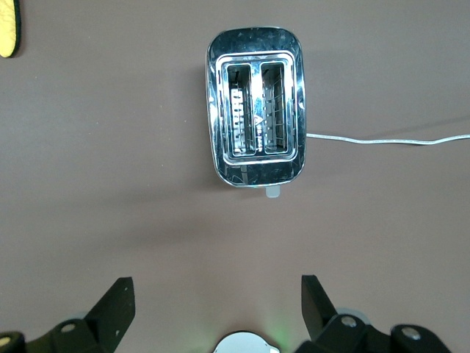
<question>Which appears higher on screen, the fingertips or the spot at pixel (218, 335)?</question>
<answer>the fingertips</answer>
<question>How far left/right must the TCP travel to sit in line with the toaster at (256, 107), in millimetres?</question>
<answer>right 45 mm</answer>
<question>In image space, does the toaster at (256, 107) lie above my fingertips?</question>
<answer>yes</answer>
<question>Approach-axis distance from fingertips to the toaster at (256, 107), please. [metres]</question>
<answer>0.299 m</answer>
